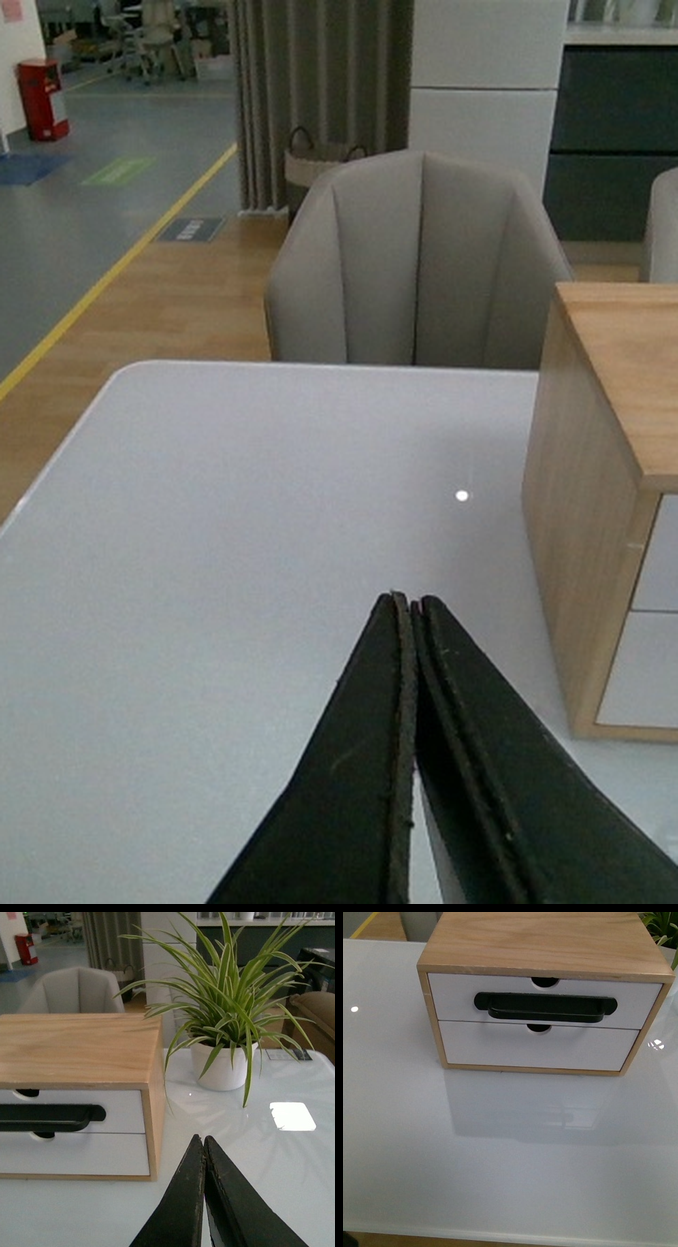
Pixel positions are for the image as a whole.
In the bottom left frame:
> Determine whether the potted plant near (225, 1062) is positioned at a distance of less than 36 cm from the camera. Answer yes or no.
no
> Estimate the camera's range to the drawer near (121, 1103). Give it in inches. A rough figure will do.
Estimated at 15 in.
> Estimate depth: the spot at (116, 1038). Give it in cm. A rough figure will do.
49 cm or so.
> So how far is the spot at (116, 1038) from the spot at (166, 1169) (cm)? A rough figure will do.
Somewhere around 25 cm.
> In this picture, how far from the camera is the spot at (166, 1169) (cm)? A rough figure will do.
It's about 51 cm away.
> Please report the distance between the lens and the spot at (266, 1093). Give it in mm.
Roughly 708 mm.
